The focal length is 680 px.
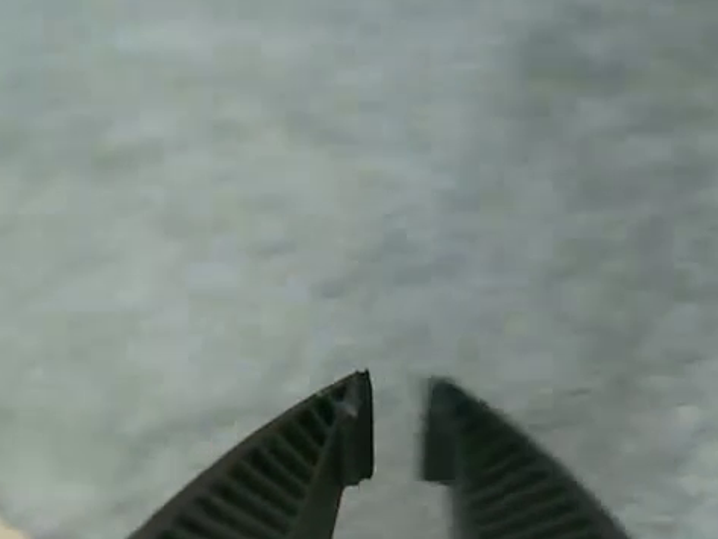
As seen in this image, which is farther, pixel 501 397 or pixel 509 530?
pixel 501 397

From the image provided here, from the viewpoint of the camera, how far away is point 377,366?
23.0cm

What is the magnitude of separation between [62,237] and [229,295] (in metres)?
0.054

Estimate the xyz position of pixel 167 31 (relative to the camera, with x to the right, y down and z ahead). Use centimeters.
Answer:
(-5.8, -7.3, 21.9)

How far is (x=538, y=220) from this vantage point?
0.731ft

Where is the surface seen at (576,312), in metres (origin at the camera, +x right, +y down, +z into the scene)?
(0.073, 0.014, 0.226)

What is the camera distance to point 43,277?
0.752ft

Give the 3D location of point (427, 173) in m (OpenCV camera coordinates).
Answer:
(0.022, -0.031, 0.222)

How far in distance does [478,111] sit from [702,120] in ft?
0.243

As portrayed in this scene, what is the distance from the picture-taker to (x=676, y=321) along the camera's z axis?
226 mm

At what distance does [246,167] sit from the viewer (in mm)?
224

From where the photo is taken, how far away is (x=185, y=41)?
0.219m

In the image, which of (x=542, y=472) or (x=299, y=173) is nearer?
(x=542, y=472)

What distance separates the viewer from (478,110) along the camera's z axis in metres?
0.219

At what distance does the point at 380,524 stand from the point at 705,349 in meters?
0.128

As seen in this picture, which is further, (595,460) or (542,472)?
(595,460)

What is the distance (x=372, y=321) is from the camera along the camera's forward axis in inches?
8.97

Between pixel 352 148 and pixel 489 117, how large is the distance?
0.045m

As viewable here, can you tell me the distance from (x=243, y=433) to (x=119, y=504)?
4.8 centimetres

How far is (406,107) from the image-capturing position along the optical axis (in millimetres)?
220

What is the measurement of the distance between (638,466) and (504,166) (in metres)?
0.116
